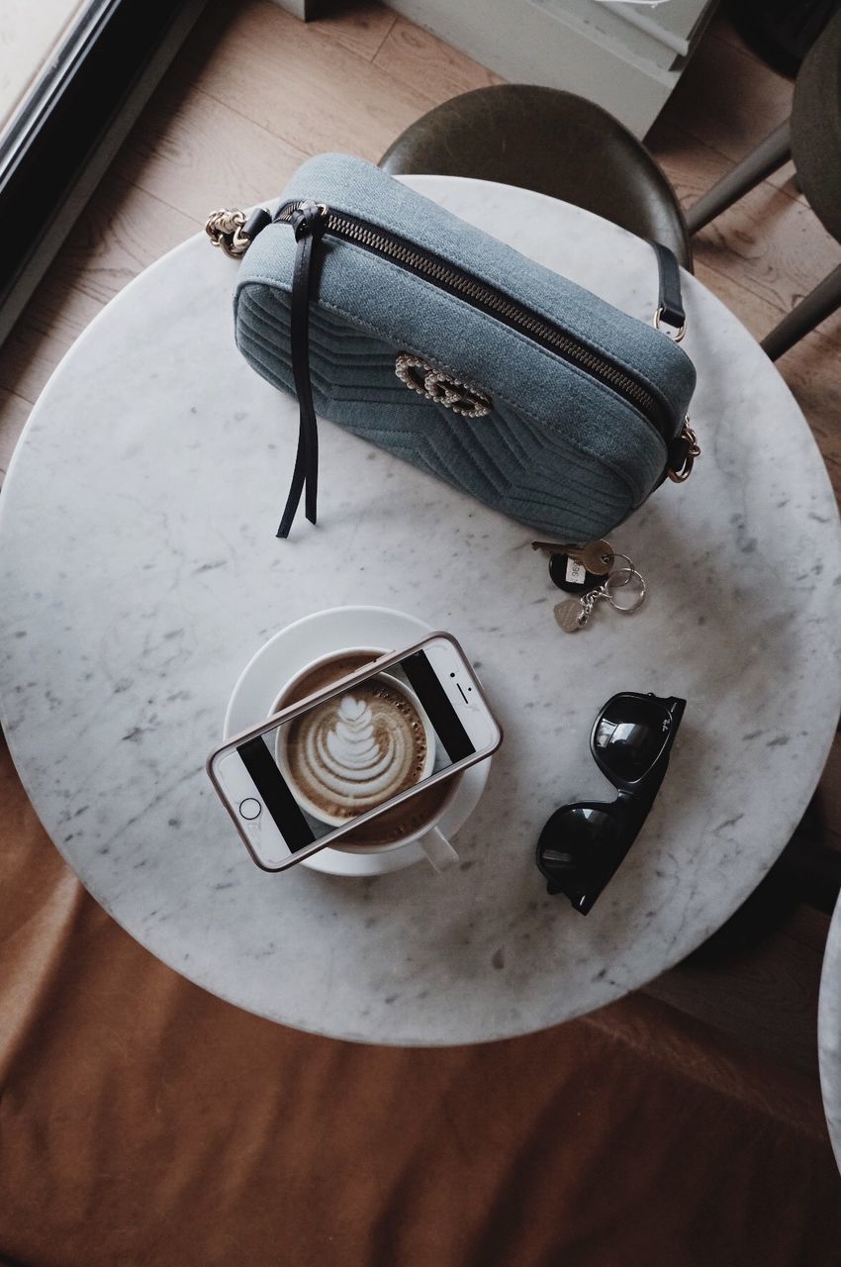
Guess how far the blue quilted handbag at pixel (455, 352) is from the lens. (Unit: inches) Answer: It's roughly 23.6 inches from the lens.
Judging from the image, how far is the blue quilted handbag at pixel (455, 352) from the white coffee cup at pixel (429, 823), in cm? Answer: roughly 23.7 centimetres
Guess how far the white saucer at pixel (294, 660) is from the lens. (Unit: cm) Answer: Maybe 65.9 centimetres.
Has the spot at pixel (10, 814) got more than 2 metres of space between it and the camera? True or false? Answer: False
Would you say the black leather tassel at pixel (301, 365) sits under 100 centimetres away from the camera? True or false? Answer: True
